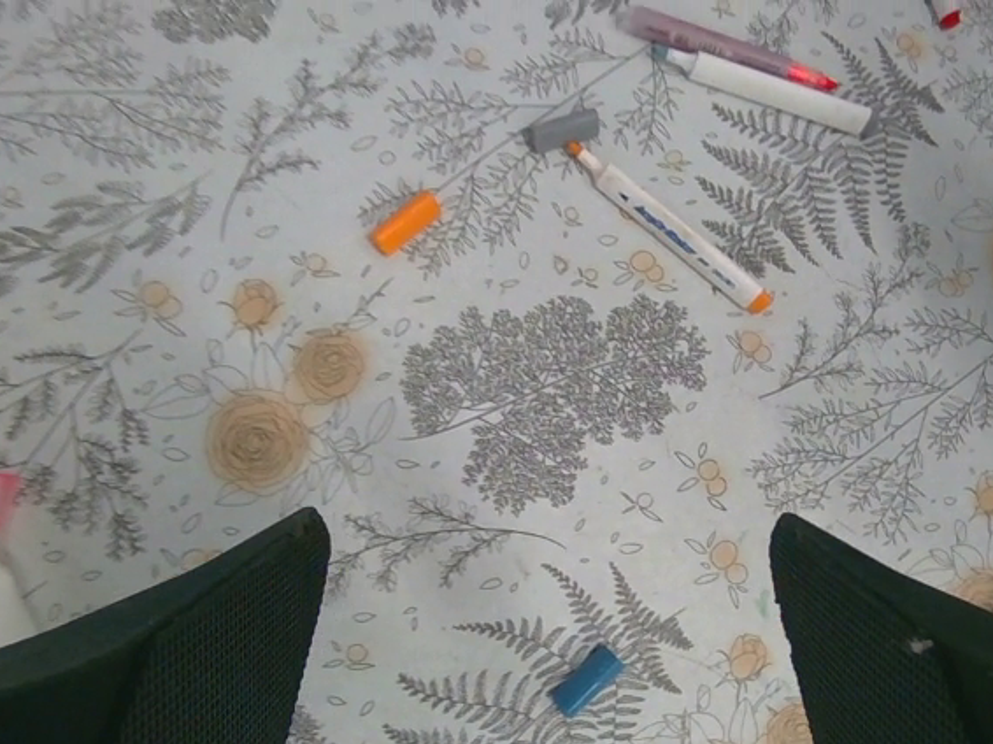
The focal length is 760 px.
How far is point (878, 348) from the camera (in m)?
0.35
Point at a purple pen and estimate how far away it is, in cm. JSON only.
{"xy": [716, 44], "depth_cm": 34.2}
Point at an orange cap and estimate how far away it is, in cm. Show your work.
Pixel: (418, 214)
Endpoints: (376, 248), (435, 199)
Apparent size = √((435 − 376)² + (248 − 199)²) = 77 px
True size ≈ 3.2 cm
Depth = focal length × true size ÷ apparent size = 760 × 3.2 ÷ 77 = 31.6 cm
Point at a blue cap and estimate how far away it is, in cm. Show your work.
Pixel: (599, 671)
Endpoints: (560, 708), (613, 655)
Apparent size = √((613 − 560)² + (708 − 655)²) = 75 px
True size ≈ 3.0 cm
Depth = focal length × true size ÷ apparent size = 760 × 3.0 ÷ 75 = 30.4 cm
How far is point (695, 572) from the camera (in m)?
0.32
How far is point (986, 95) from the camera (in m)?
0.37
